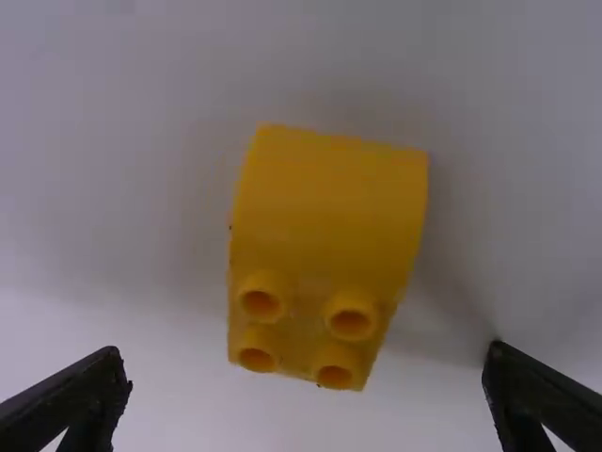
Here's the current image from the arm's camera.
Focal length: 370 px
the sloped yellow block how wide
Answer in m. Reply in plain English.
I'd estimate 0.030 metres.
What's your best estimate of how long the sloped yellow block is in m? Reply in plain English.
I'd guess 0.050 metres.
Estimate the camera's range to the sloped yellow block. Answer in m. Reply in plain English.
It's about 0.060 metres away.
